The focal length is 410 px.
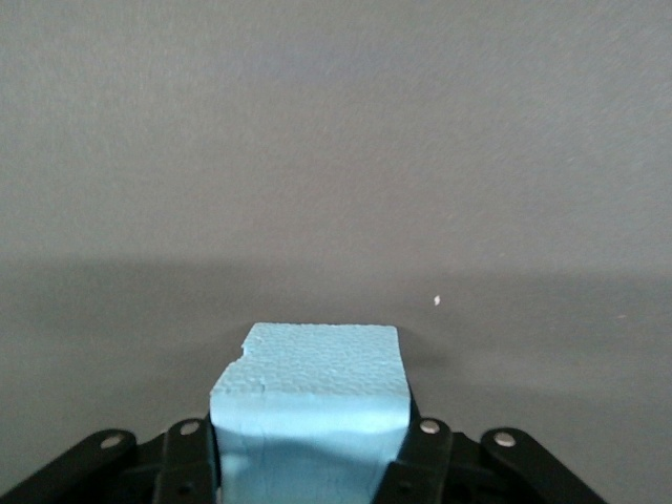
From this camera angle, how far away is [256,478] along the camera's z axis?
112 mm

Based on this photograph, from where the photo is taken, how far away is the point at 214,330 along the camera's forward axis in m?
0.172

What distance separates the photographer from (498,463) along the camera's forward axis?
10.1cm

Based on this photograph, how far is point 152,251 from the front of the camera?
16.8 cm

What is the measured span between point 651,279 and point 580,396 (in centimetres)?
5.5

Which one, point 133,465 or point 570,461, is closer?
point 133,465

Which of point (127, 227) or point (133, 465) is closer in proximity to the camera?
point (133, 465)

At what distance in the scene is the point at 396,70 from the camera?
0.498 feet

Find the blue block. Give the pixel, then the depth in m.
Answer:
[315, 384], 0.118 m

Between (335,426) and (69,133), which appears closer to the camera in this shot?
(335,426)

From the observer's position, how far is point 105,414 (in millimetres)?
182

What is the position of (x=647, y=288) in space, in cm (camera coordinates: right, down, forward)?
(12.3, 1.4, 16.1)

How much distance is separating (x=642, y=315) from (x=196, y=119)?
0.194 m

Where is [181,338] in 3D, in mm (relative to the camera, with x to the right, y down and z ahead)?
(-68, 36, 174)

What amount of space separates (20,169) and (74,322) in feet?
0.220

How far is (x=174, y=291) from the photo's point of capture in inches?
6.70

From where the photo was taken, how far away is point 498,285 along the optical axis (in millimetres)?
163

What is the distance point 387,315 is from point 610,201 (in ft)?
0.319
